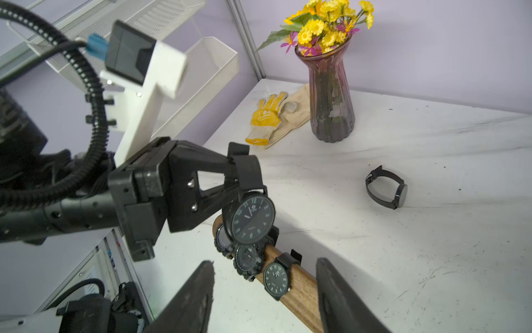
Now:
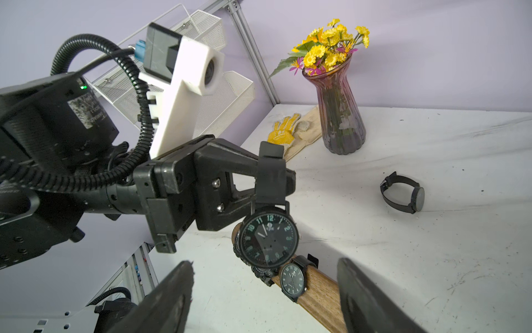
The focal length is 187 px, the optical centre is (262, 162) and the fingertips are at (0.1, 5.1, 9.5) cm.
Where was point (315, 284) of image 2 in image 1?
[298, 284]
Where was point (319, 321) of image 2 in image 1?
[301, 320]
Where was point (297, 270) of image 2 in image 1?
[281, 270]
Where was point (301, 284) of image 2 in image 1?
[285, 284]
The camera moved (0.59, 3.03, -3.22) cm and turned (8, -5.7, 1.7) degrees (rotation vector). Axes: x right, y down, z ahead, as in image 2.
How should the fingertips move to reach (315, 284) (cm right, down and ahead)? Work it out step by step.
Match in image 1: (298, 284)
Lens distortion: small
Corrected for the turn = (298, 284) rotated by (-8, 5.7, -1.7) degrees = (328, 328)
Shift in y = 328 − 284 = 44 px
Pixels from centre = 328 − 162 = 166 px
Depth = (focal length × move down − pixels from centre × move ahead) / shift = (187 × 3.03 − 166 × (-3.22)) / 44 = (566.61 − (-534.52)) / 44 = 1101.13 / 44 = 25.0 cm
Right of the camera ≈ 7.1 cm
Down from the camera ≈ 15.2 cm
From the fingertips = (right, down, depth) − fingertips = (7.1, 15.2, 25.0) − (0.1, 5.1, 9.5) = (7.0, 10.1, 15.5) cm
If I closed now, would that point be between the fingertips? no
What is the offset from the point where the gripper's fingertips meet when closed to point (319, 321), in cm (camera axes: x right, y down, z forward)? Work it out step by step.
Match in image 1: (301, 320)
Lens distortion: small
Corrected for the turn = (301, 320) rotated by (-8, 5.7, -1.7) degrees = (334, 375)
Shift in y = 375 − 321 = 54 px
Pixels from centre = 375 − 162 = 213 px
Depth = (focal length × move down − pixels from centre × move ahead) / shift = (187 × 3.03 − 213 × (-3.22)) / 54 = (566.61 − (-685.86)) / 54 = 1252.47 / 54 = 23.2 cm
Right of the camera ≈ 7.1 cm
Down from the camera ≈ 18.4 cm
From the fingertips = (right, down, depth) − fingertips = (7.1, 18.4, 23.2) − (0.1, 5.1, 9.5) = (7.0, 13.3, 13.7) cm
If I closed now, would that point be between the fingertips? no
